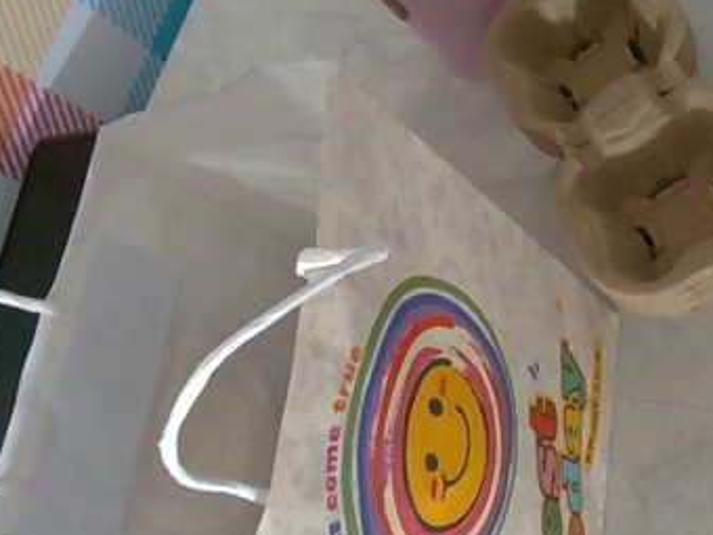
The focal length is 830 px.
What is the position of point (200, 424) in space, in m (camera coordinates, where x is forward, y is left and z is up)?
(0.363, 0.067, -0.069)

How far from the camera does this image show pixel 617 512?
1.379ft

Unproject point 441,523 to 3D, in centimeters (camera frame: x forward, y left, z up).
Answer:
(28.1, -3.0, -9.0)

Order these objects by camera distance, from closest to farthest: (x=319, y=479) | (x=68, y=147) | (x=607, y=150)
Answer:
(x=319, y=479)
(x=607, y=150)
(x=68, y=147)

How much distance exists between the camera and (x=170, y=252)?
0.349m

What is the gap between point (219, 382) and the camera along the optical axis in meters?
0.372

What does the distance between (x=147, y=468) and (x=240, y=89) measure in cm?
15.6

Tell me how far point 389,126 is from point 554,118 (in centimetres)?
21.6

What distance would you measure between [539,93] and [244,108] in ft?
0.753

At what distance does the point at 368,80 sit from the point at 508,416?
0.382 meters

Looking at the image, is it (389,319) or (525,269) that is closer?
(389,319)

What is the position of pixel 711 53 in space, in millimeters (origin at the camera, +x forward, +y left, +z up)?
(481, -211, 127)

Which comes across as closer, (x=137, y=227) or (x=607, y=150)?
(x=137, y=227)

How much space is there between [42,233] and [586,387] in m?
0.492

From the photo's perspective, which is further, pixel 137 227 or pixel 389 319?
pixel 137 227

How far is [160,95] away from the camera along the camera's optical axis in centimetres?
80.7

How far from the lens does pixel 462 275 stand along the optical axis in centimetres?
30.8

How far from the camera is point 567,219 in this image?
421mm

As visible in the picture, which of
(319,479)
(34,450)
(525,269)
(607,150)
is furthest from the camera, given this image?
(607,150)

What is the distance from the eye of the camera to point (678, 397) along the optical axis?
1.385 ft

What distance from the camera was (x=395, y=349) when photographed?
264mm

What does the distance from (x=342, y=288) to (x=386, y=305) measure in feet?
0.083

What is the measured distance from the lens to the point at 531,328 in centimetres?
35.6
